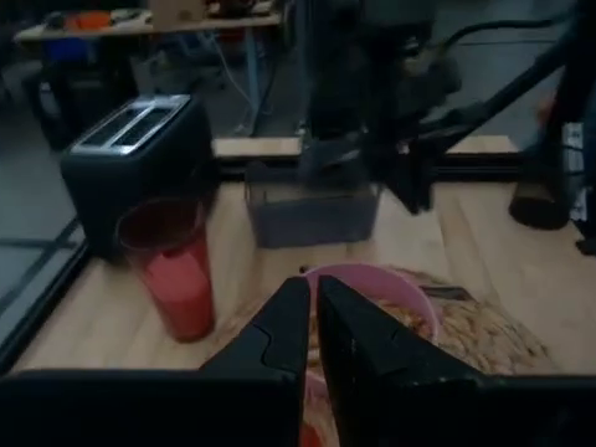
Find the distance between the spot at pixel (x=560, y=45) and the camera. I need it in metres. 0.594 metres
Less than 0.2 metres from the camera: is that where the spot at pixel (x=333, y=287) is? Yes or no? yes
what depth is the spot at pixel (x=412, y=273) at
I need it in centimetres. 54.0 centimetres
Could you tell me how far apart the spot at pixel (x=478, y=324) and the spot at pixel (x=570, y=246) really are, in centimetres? 23.0 centimetres
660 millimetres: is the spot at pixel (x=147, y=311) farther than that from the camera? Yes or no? no
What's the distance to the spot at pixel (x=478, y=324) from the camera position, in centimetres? 46.3 centimetres
